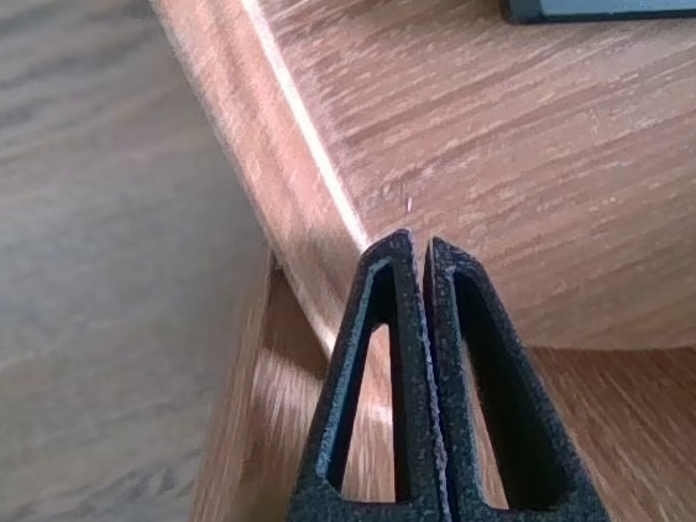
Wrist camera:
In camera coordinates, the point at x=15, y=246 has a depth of 0.704 m.
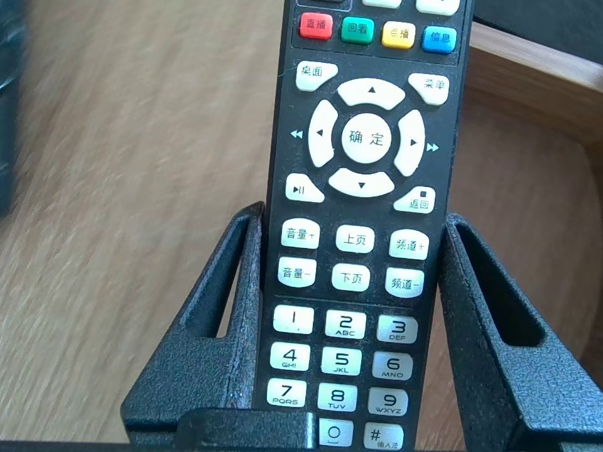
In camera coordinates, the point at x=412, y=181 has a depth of 0.105 m.
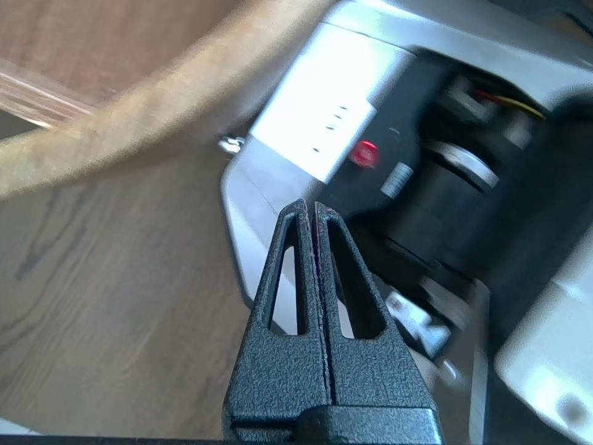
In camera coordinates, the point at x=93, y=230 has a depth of 0.707 m.
